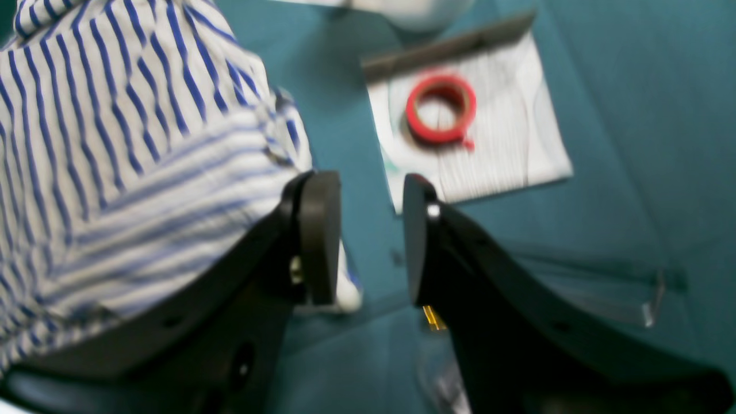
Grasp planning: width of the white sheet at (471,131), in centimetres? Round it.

The white sheet at (471,131): about 12 cm.

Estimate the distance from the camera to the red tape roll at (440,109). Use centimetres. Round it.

22 cm or so.

